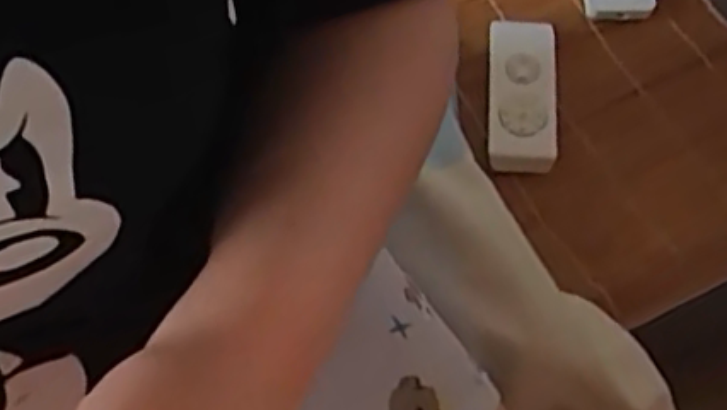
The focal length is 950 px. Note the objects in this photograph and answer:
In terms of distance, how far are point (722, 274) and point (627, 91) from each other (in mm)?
156

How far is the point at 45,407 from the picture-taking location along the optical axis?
0.39 m

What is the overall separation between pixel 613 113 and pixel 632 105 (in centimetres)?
1.5

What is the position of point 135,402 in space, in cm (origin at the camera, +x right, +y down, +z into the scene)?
(-5.7, 5.0, 24.6)

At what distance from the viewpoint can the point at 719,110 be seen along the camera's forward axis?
673 mm

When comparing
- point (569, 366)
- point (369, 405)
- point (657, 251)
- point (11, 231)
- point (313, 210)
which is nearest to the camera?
point (11, 231)

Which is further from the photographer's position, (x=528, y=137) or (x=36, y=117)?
(x=528, y=137)

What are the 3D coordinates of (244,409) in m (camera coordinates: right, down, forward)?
(-0.032, 0.055, 0.261)

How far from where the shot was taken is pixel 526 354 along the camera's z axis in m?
0.57

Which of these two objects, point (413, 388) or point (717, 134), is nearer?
point (413, 388)

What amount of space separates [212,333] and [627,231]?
0.44 m

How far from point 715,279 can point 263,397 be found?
1.401 ft

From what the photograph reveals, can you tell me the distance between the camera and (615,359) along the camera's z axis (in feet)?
1.88

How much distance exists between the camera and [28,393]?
1.238 ft

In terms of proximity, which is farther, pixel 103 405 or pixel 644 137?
pixel 644 137

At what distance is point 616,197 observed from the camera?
0.67 metres

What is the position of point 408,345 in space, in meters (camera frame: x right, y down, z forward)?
(0.023, 0.072, 0.486)

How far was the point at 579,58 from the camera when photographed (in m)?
0.71

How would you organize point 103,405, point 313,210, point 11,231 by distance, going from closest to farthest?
point 103,405 → point 11,231 → point 313,210

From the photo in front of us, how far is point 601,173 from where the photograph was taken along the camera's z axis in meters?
0.68

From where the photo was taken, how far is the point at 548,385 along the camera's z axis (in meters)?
0.57

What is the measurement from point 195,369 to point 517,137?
0.44 m

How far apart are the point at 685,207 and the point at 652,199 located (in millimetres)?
23
